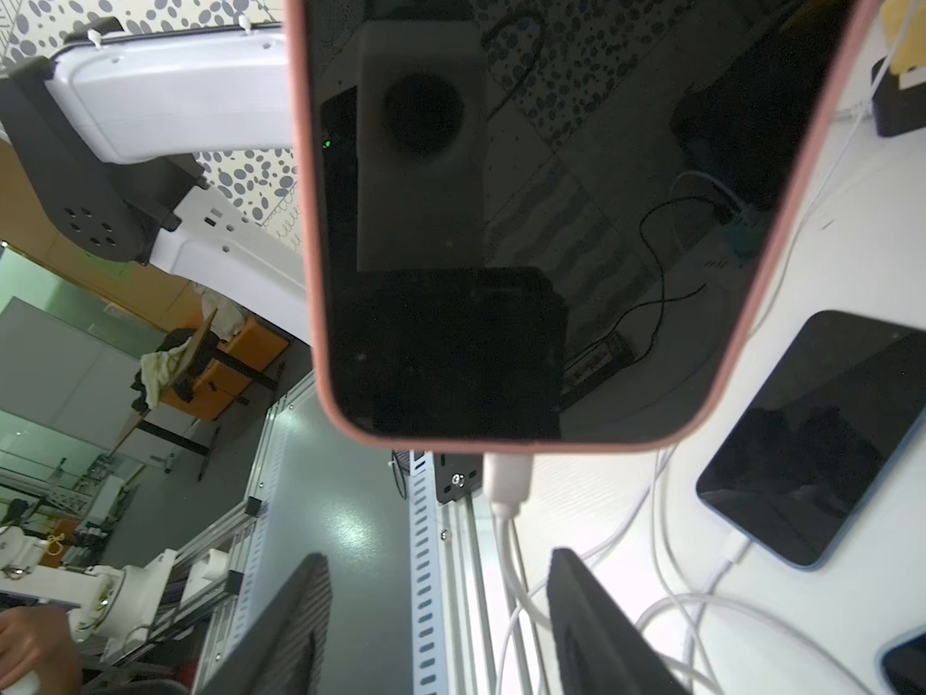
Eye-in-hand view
Q: Relative to the gripper, how far over to the left or right is the pink-cased phone at x=864, y=8? Measure in inches. Just the number. Positive means right.
A: 2
Q: What's the depth to the pink-cased phone at x=864, y=8? Measure in inches. Just the number.
A: 2
